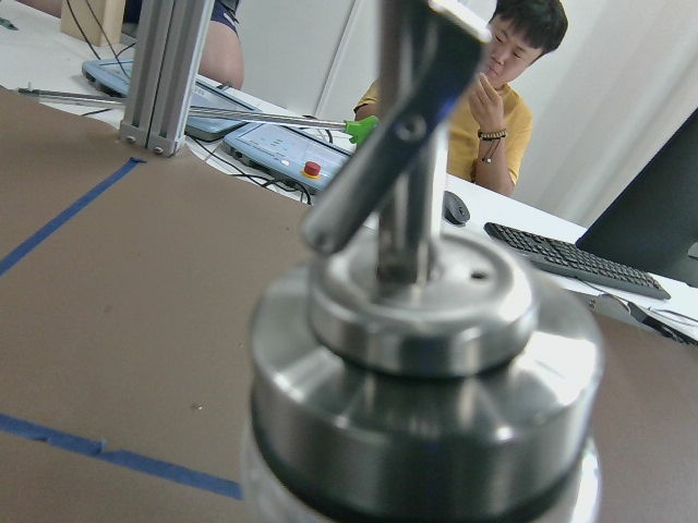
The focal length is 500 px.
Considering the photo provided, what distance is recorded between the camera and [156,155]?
58.8 cm

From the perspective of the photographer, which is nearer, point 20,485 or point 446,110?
point 446,110

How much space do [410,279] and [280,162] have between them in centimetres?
80.2

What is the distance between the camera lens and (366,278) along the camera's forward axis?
0.135 meters

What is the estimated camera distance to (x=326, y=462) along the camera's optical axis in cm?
11.7

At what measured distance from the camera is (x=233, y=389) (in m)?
0.357

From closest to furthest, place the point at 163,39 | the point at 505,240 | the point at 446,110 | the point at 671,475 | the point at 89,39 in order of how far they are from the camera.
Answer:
the point at 446,110 < the point at 671,475 < the point at 163,39 < the point at 505,240 < the point at 89,39

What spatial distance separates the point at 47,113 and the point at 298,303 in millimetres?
582

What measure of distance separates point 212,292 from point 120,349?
99 mm

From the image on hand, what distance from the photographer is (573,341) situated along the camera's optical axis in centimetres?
13.4

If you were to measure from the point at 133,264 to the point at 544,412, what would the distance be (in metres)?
0.386

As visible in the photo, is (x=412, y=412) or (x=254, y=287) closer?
(x=412, y=412)

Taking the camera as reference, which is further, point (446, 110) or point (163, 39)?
point (163, 39)

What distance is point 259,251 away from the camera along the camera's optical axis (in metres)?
0.512

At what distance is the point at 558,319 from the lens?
139 mm

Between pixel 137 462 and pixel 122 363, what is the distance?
0.252ft

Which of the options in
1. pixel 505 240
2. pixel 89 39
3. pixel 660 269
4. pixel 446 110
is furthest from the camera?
pixel 89 39

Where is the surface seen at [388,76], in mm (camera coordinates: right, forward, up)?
(9, 113, 41)

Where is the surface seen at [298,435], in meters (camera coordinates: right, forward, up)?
(-0.012, 0.120, -0.042)

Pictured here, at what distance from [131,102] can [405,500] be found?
0.561 meters

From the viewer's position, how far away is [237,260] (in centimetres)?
48.5

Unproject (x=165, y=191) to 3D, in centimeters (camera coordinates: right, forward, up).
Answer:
(-19.8, 53.9, 7.3)

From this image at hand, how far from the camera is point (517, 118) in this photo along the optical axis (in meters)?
1.555
